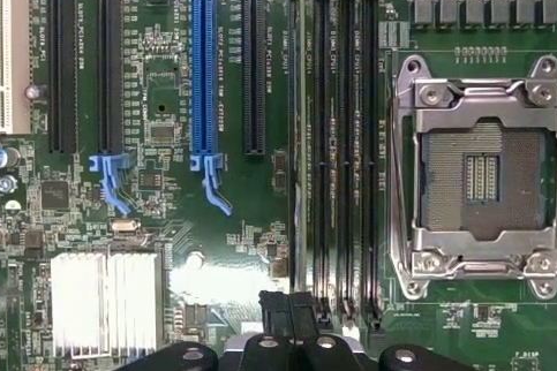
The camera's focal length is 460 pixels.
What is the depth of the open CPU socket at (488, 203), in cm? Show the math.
True size ≈ 8.3 cm
Edge pixels: (488, 78), (488, 278)
Apparent size = 278 - 78 = 200 px
Depth = focal length · true size / apparent size = 460 · 8.3 / 200 = 19.1 cm
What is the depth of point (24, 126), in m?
0.191
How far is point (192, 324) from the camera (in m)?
0.197
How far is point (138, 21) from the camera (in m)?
0.195
